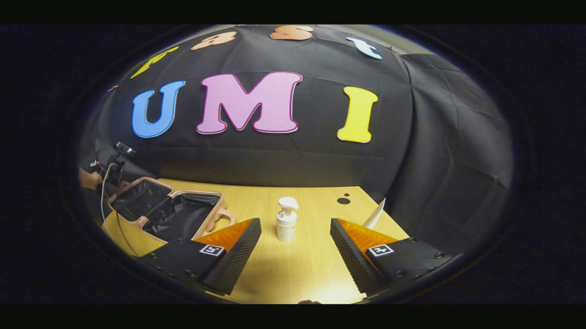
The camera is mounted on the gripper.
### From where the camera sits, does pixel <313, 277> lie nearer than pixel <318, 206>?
yep

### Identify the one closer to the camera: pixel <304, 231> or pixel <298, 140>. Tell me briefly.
Pixel <304, 231> and pixel <298, 140> differ in depth, and the closer of them is pixel <304, 231>.

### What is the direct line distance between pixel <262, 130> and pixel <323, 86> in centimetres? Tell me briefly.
In the real scene, pixel <262, 130> and pixel <323, 86> are separated by 29 centimetres, point to point.

